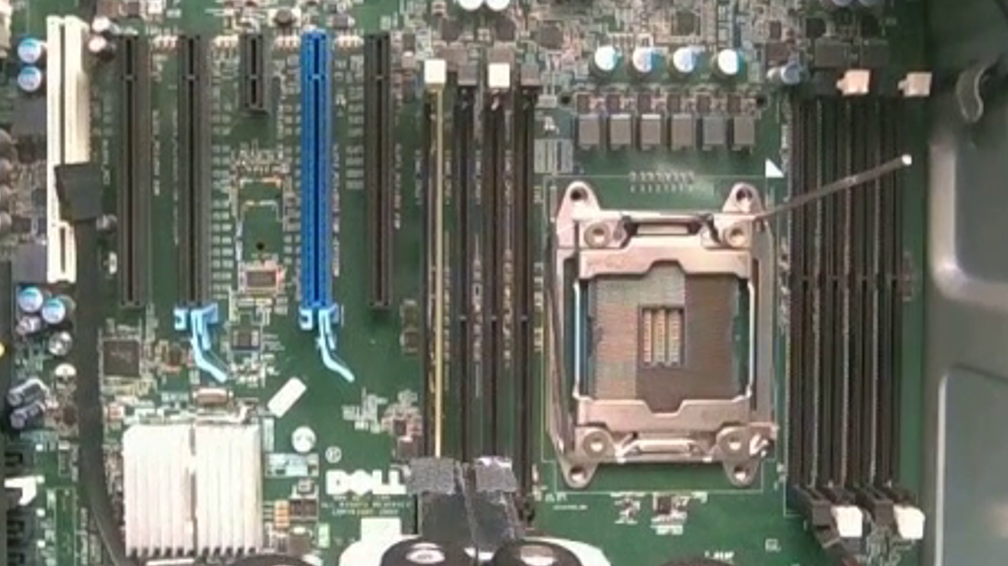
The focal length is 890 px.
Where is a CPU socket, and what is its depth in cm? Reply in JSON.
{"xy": [661, 295], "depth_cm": 29.9}
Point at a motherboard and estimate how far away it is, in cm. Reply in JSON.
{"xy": [450, 165], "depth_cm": 29.8}
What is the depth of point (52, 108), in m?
0.284
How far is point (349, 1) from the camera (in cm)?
30.0
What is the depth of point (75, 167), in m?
0.279
